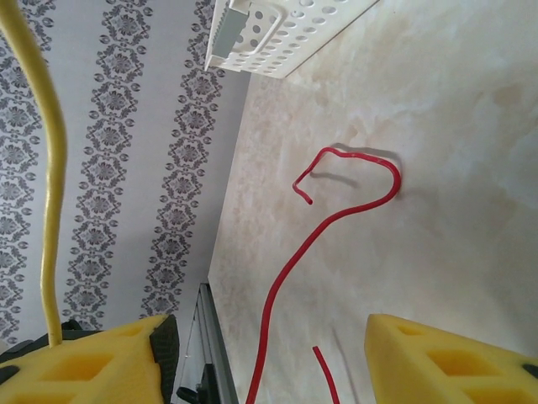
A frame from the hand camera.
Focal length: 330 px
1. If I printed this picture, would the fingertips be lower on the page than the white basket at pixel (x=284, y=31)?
yes
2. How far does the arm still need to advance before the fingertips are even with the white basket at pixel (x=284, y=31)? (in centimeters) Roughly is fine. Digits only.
20
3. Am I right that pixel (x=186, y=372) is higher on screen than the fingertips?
no
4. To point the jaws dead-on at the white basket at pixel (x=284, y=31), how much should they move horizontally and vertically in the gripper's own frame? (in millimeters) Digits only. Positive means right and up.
[11, 82]
